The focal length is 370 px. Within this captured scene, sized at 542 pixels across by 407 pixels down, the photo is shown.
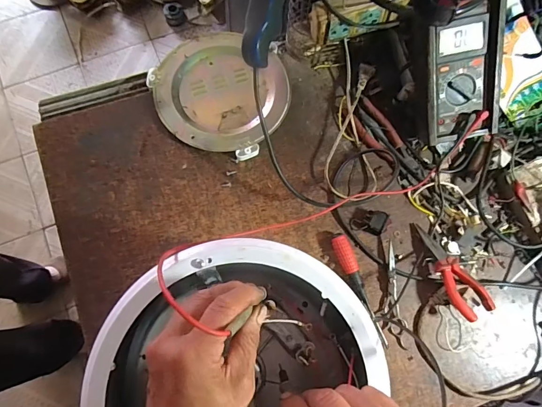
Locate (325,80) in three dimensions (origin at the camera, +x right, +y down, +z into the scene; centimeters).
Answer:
(8.8, -19.7, 59.6)

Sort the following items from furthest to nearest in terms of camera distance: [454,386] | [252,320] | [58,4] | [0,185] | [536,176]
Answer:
[58,4] > [0,185] > [536,176] > [454,386] > [252,320]

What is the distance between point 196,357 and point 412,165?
0.441m

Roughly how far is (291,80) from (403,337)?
0.417m

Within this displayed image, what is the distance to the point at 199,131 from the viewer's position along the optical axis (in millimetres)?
548

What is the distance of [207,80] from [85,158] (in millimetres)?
215

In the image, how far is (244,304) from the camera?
28.6 cm

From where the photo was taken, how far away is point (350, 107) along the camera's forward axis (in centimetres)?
56.8

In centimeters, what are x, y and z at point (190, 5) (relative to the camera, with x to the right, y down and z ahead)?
(-31.4, -76.8, 143.6)

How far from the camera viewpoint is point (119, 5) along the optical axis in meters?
1.403

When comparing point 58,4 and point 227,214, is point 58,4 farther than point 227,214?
Yes

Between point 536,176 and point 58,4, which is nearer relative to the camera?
point 536,176

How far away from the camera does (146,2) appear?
1.415 m

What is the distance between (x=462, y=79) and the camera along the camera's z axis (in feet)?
1.704

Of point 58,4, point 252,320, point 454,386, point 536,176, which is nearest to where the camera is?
point 252,320

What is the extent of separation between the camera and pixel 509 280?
21.33 inches

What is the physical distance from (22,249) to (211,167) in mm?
930

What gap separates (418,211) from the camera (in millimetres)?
555

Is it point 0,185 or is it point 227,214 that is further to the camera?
point 0,185

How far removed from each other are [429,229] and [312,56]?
32.5cm

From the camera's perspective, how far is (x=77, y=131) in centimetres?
53.6

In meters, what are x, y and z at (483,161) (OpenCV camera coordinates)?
(0.320, -0.064, 0.557)

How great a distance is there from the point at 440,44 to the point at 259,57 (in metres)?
0.264
